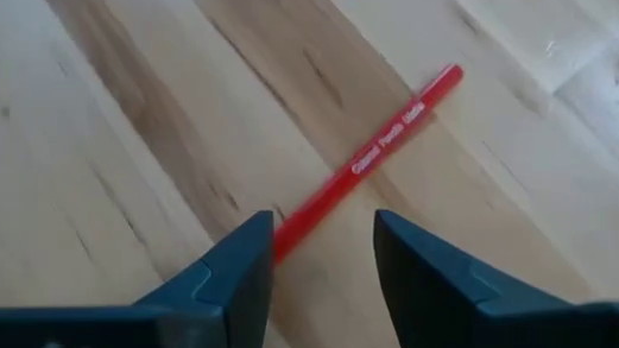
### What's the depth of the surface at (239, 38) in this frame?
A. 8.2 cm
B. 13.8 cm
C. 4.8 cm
B

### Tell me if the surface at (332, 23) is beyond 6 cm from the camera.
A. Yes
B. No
A

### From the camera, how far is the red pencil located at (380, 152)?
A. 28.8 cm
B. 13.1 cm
B

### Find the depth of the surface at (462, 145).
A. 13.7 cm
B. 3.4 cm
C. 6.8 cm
A

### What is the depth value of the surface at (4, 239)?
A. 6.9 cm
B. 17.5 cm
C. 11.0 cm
C

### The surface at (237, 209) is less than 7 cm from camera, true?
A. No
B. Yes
A

